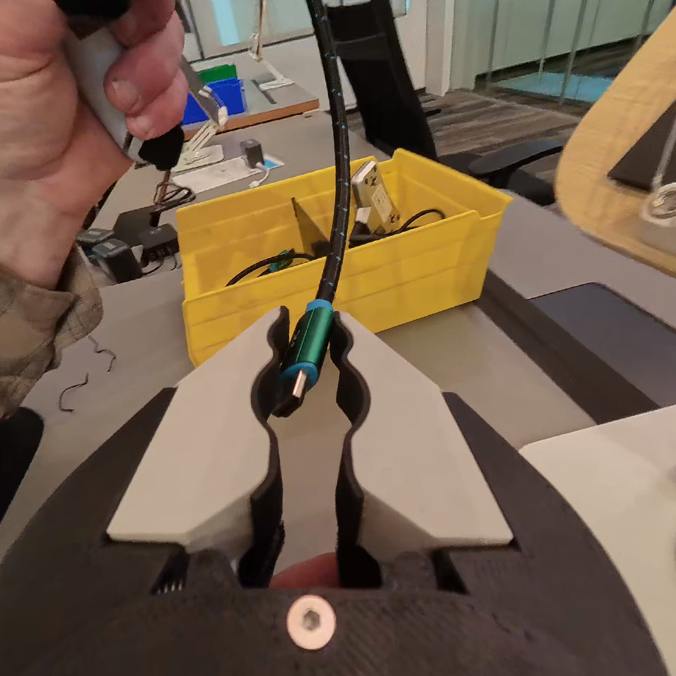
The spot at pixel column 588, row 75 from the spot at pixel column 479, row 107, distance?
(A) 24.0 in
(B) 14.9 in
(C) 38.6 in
C
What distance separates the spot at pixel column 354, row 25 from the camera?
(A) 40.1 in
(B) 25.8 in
A
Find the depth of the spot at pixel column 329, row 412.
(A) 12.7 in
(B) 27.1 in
A
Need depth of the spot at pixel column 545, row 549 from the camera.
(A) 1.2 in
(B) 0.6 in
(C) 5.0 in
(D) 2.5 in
D
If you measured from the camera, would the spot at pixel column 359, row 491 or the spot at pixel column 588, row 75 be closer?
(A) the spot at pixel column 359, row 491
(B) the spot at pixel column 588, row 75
A
